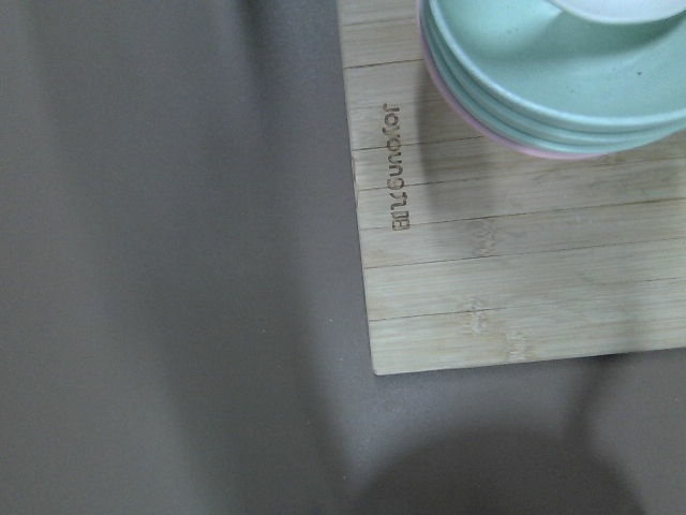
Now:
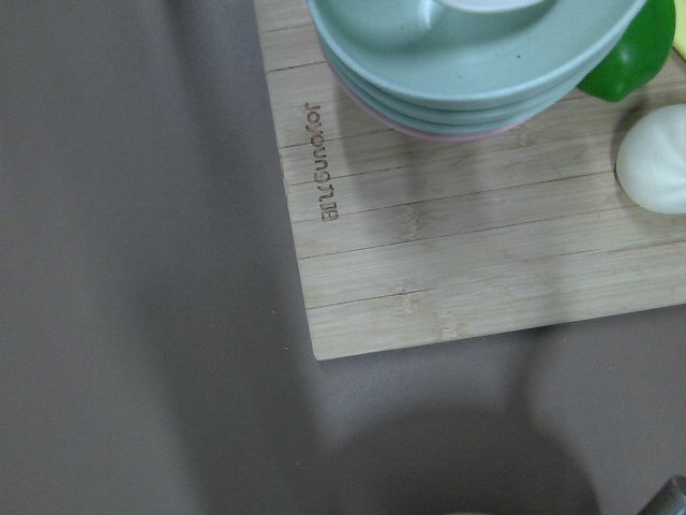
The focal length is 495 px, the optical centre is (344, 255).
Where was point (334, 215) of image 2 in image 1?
[406, 224]
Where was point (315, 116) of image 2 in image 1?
[393, 118]
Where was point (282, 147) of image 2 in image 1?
[355, 149]
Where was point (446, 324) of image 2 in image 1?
[514, 346]
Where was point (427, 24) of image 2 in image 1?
[537, 30]
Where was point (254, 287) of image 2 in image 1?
[312, 293]
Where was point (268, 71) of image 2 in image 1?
[346, 67]
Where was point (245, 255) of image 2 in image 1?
[305, 260]
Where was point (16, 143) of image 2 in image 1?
[70, 127]
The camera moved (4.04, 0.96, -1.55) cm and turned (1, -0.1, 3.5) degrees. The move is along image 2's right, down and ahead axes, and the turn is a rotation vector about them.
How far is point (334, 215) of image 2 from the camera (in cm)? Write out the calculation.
In image 1: (406, 224)
Lens distortion: small
Corrected for the turn = (406, 224) rotated by (-1, 0.1, -3.5) degrees = (405, 229)
Shift in x = 405 − 334 = 71 px
Pixels from centre = 405 − 344 = 61 px
Depth = (focal length × move right − pixels from centre × move ahead) ÷ shift = (495 × 4.04 − 61 × (-1.55)) ÷ 71 = (1999.8 − (-94.55)) ÷ 71 = 2094.35 ÷ 71 = 29.5 cm
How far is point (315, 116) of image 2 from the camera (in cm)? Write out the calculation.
In image 1: (393, 118)
Lens distortion: small
Corrected for the turn = (393, 118) rotated by (-1, 0.1, -3.5) degrees = (385, 124)
Shift in x = 385 − 315 = 70 px
Pixels from centre = 385 − 344 = 41 px
Depth = (focal length × move right − pixels from centre × move ahead) ÷ shift = (495 × 4.04 − 41 × (-1.55)) ÷ 70 = (1999.8 − (-63.55)) ÷ 70 = 2063.35 ÷ 70 = 29.5 cm
